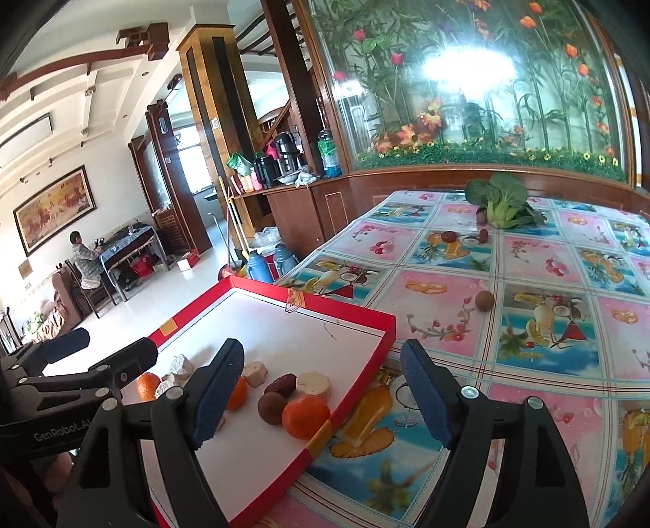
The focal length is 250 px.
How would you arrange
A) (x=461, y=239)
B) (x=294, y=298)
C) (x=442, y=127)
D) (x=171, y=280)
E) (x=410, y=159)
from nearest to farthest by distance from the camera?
1. (x=294, y=298)
2. (x=461, y=239)
3. (x=442, y=127)
4. (x=410, y=159)
5. (x=171, y=280)

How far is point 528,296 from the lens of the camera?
0.218 m

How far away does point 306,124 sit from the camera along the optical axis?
140.4 centimetres

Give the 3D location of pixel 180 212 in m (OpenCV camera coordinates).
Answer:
(-2.036, -0.896, 3.097)

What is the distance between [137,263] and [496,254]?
4.256 metres

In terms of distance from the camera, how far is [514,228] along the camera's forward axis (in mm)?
356

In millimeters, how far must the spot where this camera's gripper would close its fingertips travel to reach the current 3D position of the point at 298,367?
105

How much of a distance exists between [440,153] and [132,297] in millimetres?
3632

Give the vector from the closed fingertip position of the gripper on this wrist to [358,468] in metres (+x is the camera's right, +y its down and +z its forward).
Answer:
(0.023, 0.095, 0.002)

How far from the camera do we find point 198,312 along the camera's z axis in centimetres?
32.4

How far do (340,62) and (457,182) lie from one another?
0.991 m

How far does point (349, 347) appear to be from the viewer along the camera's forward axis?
0.228 meters

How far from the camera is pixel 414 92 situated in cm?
100.0

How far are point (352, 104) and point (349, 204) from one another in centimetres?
63.5

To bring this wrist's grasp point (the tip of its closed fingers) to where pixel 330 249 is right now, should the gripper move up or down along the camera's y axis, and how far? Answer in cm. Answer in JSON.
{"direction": "up", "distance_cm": 8.0}

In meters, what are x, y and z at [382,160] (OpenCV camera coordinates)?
(0.344, -0.661, 1.312)

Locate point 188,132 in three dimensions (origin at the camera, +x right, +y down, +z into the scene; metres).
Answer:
(-2.513, -2.680, 3.660)

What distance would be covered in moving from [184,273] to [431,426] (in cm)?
325.7

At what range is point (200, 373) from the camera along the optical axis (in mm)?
79

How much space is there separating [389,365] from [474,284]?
0.512ft

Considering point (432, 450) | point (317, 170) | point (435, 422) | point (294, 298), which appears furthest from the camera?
point (317, 170)

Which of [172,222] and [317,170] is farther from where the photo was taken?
[172,222]

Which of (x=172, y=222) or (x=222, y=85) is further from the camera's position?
(x=172, y=222)

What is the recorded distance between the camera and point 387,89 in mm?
1073

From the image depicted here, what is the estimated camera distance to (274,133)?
1.833 meters

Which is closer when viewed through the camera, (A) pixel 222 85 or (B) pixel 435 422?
(B) pixel 435 422

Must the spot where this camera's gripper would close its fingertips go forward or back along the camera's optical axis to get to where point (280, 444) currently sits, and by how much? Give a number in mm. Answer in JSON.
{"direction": "forward", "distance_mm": 21}
